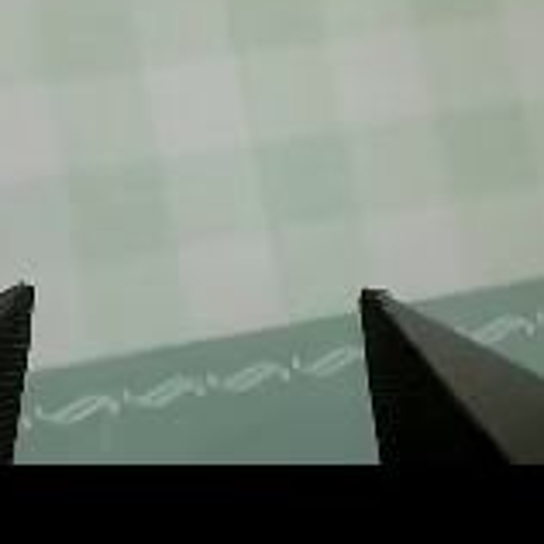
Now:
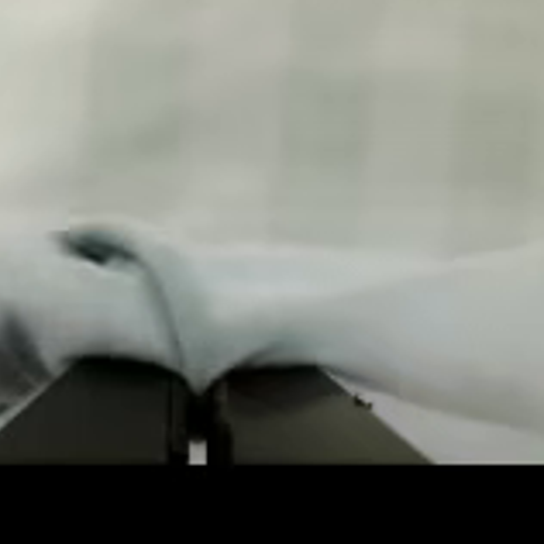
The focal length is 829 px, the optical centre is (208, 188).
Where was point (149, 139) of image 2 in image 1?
[146, 242]
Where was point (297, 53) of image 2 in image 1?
[264, 120]
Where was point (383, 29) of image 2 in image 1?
[342, 69]
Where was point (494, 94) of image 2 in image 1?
[476, 95]
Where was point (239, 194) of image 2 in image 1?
[245, 268]
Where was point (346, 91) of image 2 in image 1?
[322, 140]
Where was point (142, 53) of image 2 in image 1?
[118, 167]
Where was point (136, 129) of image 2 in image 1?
[131, 237]
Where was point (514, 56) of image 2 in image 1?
[487, 51]
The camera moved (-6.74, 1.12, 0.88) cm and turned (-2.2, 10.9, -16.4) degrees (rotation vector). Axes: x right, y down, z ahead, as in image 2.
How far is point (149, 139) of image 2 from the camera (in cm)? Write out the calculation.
Match in image 1: (146, 242)
Lens distortion: small
Without the rotation = (146, 242) rotated by (2.2, -10.9, 16.4) degrees = (-23, 168)
Parallax in x = -23 − 149 = -172 px
Pixels from centre = -23 − 208 = -231 px
Depth = (focal length × move right − pixels from centre × move ahead) / parallax = (829 × (-6.74) − (-231) × 0.88) / (-172) = (-5587.46 − (-203.28)) / (-172) = -5384.18 / (-172) = 31.3 cm
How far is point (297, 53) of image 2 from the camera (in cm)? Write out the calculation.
Match in image 1: (264, 120)
Lens distortion: small
Without the rotation = (264, 120) rotated by (2.2, -10.9, 16.4) degrees = (129, 84)
Parallax in x = 129 − 297 = -168 px
Pixels from centre = 129 − 208 = -79 px
Depth = (focal length × move right − pixels from centre × move ahead) / parallax = (829 × (-6.74) − (-79) × 0.88) / (-168) = (-5587.46 − (-69.52)) / (-168) = -5517.94 / (-168) = 32.8 cm
